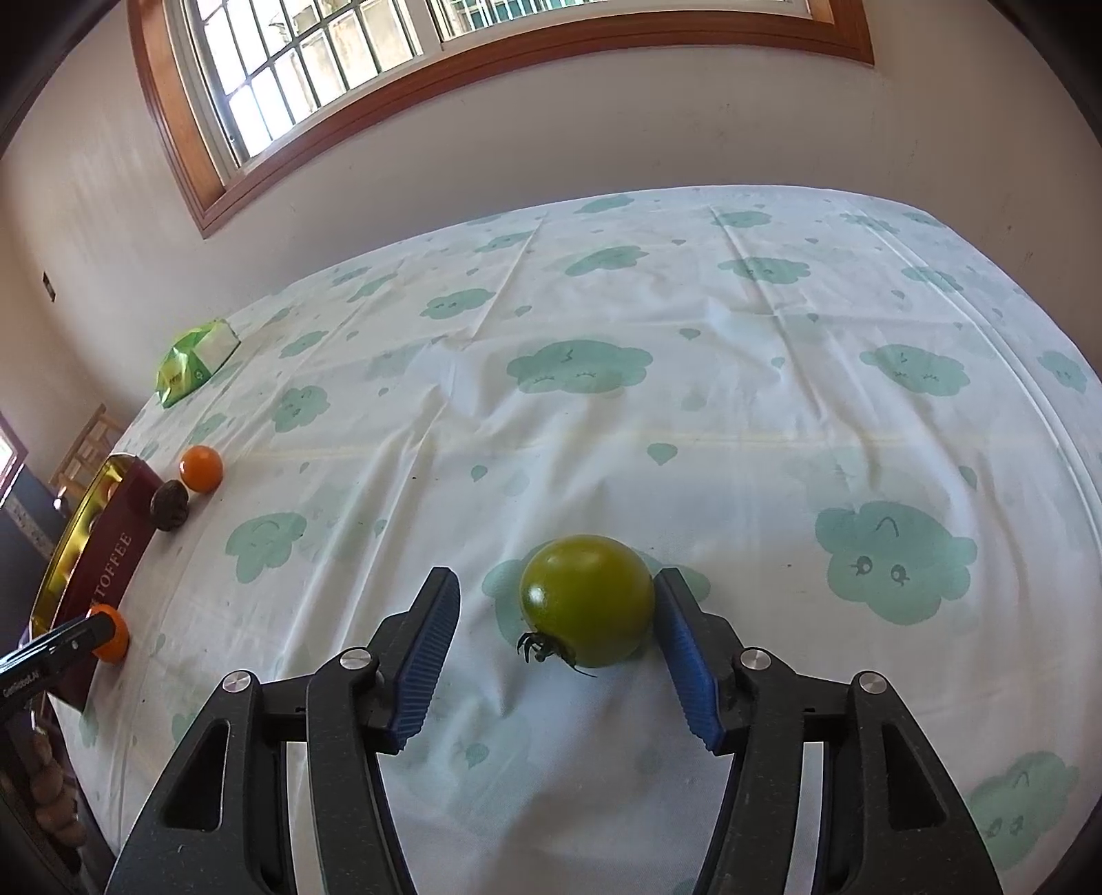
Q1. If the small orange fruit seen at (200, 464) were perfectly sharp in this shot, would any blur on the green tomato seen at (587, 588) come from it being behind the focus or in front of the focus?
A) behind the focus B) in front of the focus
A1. B

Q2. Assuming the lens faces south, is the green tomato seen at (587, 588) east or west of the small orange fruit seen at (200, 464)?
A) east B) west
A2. B

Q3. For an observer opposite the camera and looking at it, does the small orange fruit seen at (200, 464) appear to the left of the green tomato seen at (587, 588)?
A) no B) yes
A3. A

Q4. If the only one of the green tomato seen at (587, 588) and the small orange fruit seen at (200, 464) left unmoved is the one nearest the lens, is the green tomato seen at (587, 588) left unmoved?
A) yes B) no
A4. A

